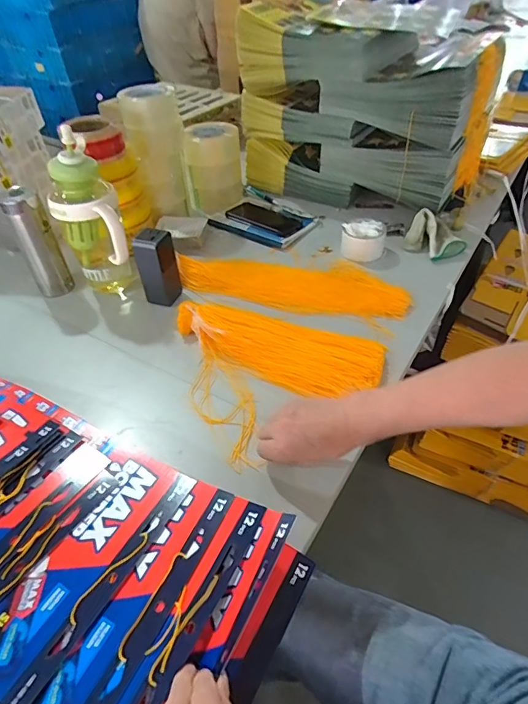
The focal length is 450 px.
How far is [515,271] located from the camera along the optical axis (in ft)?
3.810

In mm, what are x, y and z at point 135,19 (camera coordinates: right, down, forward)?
(-511, -1326, 1780)

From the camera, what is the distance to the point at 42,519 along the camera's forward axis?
1.457 ft

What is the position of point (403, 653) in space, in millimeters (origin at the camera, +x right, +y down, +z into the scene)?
(155, 335, 497)

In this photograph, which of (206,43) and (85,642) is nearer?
(85,642)

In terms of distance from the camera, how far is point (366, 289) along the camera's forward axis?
30.98 inches

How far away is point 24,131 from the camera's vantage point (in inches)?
32.71

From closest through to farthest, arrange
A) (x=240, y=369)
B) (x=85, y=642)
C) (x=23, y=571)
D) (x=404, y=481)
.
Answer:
(x=85, y=642), (x=23, y=571), (x=240, y=369), (x=404, y=481)

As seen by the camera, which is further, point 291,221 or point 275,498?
point 291,221

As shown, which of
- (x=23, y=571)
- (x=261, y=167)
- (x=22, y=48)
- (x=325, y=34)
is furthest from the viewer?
(x=22, y=48)

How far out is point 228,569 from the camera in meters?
0.389

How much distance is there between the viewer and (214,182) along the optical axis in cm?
100.8

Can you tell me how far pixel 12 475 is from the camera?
0.468m

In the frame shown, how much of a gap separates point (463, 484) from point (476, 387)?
99.3 centimetres

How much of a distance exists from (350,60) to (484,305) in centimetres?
62.2

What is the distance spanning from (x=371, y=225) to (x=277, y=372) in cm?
38.3

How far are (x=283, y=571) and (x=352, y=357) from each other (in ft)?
1.024

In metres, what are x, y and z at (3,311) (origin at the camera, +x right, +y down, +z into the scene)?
(-0.469, -0.073, 0.805)

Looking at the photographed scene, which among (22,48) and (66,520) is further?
(22,48)

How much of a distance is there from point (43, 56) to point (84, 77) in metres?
0.163

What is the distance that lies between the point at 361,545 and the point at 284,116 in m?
1.113

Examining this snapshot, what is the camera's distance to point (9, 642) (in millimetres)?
371

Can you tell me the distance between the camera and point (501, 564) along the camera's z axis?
118.7cm
